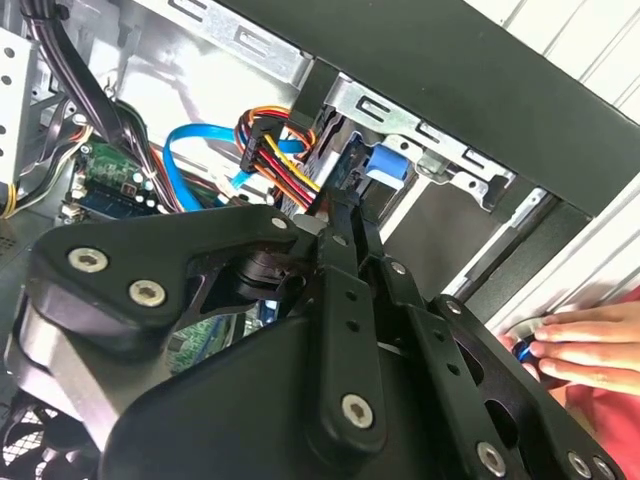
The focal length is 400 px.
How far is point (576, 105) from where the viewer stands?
0.456 ft

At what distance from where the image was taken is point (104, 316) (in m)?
0.064

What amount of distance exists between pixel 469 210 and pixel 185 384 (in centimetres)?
19.8

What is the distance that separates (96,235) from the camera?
0.075 m

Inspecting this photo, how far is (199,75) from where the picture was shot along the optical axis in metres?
0.294

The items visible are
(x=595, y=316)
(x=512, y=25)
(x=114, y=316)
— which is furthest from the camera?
(x=595, y=316)

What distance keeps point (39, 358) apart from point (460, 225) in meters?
0.206

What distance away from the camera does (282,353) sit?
0.249 feet

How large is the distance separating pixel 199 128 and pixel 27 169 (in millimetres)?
122

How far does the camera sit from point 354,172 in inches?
6.92

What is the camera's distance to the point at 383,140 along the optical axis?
0.161 meters

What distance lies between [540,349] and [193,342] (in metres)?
0.362

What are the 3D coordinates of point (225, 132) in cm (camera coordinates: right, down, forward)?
(-4.7, -5.3, 19.9)

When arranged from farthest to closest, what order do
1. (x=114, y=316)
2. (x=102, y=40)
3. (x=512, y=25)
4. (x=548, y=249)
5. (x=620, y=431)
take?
(x=620, y=431) → (x=512, y=25) → (x=102, y=40) → (x=548, y=249) → (x=114, y=316)

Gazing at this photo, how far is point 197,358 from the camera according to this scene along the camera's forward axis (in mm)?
432

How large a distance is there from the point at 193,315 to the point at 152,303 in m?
0.036

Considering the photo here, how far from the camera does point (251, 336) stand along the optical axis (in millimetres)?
77

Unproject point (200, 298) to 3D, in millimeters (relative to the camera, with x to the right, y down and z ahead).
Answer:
(-30, 15, 100)

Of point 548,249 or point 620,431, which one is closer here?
point 548,249

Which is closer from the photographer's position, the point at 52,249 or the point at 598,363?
the point at 52,249

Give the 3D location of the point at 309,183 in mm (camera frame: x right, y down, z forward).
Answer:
(-4, -24, 175)

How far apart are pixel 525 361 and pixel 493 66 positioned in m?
0.373

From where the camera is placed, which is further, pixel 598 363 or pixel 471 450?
pixel 598 363
